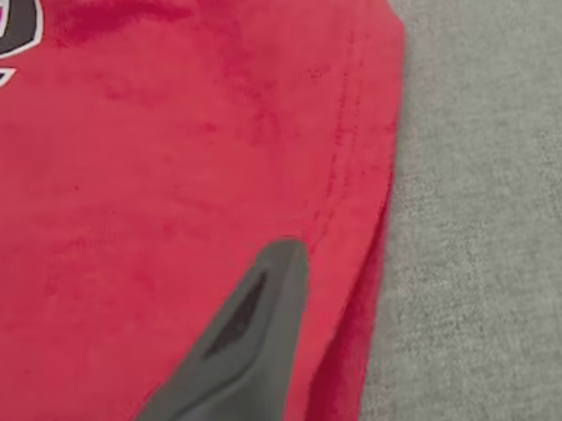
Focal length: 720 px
**The spot at pixel 426,180 vs the spot at pixel 159,124, which is nearer the lens?
Options: the spot at pixel 159,124 | the spot at pixel 426,180**
the spot at pixel 426,180

**What depth would a depth sensor at the camera report for the spot at pixel 484,375?
Options: 140 millimetres | 292 millimetres**
140 millimetres

**What depth does the camera see the spot at pixel 273,304 at?
Options: 49 millimetres | 90 millimetres**
90 millimetres

